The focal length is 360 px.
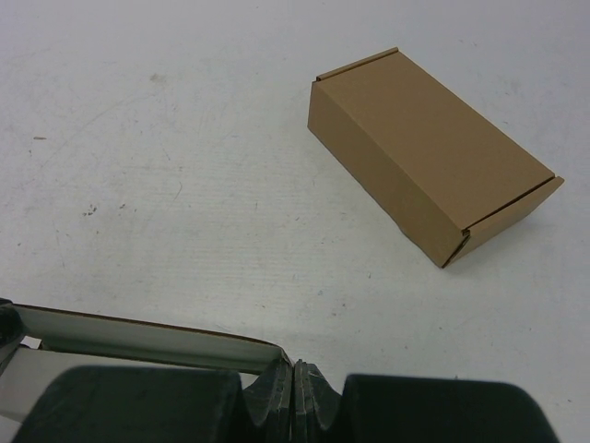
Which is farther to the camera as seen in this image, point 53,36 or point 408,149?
point 53,36

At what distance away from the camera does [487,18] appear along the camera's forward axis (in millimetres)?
451

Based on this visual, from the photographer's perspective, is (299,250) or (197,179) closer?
(299,250)

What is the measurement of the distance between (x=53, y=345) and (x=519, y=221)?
1.034 ft

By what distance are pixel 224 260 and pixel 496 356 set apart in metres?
0.19

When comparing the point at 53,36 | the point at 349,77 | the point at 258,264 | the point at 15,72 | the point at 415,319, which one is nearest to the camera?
the point at 415,319

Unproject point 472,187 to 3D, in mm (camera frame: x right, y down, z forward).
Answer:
(120, -22, 242)

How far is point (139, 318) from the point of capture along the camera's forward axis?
0.24 m

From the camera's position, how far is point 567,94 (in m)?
0.37

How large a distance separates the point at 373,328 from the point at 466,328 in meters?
0.06

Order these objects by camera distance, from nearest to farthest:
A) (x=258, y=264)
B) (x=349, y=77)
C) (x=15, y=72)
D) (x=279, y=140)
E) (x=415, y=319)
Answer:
(x=415, y=319), (x=258, y=264), (x=349, y=77), (x=279, y=140), (x=15, y=72)

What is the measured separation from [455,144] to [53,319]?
26.5cm

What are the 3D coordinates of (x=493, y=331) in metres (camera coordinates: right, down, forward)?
(0.133, 0.074, 0.239)

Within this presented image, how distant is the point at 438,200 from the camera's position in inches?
9.30

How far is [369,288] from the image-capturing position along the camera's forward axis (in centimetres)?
25.7

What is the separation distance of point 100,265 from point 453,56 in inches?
16.36

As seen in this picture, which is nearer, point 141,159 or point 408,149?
point 408,149

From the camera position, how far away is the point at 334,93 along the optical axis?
296 millimetres

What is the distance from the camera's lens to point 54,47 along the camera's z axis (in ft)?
1.39

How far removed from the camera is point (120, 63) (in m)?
0.41

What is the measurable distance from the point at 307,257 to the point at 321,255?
1.1 cm

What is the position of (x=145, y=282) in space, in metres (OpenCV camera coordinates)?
(-0.107, 0.045, 0.260)

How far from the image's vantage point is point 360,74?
0.31 metres
